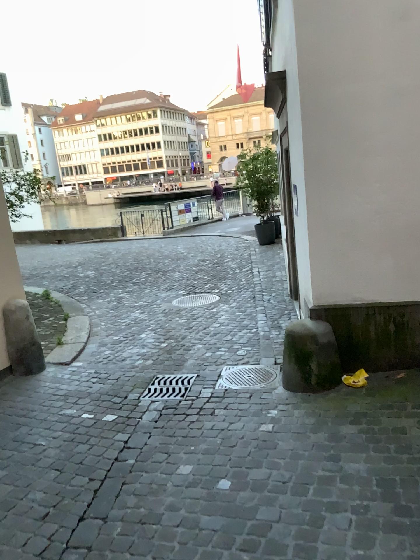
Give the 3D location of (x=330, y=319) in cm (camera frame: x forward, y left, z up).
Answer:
(362, -94, -35)

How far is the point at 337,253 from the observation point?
3.50m

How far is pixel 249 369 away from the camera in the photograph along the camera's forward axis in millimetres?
4168

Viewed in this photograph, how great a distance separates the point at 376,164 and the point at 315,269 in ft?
2.84

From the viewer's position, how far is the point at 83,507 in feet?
7.84

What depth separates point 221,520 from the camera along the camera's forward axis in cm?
214

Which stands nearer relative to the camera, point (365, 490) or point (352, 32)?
point (365, 490)

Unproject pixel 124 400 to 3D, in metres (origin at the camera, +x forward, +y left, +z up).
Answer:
(3.71, 0.67, -1.01)

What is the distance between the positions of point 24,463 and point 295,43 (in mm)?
3277

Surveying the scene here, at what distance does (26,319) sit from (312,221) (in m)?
2.77

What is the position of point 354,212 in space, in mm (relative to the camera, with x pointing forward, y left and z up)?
(3402, -1062, 450)

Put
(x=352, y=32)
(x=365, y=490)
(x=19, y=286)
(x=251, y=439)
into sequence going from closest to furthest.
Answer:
(x=365, y=490), (x=251, y=439), (x=352, y=32), (x=19, y=286)

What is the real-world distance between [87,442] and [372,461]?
1767 millimetres

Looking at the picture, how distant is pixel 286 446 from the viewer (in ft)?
8.86

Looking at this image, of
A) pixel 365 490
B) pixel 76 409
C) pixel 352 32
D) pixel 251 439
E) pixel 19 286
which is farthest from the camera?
pixel 19 286

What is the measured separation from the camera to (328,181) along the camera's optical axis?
339 centimetres

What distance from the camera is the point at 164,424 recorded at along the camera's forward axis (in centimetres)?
324

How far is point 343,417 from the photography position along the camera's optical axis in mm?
2938

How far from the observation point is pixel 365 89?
10.5 feet

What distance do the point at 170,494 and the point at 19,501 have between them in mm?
807

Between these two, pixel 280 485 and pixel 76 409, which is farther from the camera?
pixel 76 409

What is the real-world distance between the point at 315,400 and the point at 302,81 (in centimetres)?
225

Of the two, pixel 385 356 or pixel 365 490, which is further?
pixel 385 356
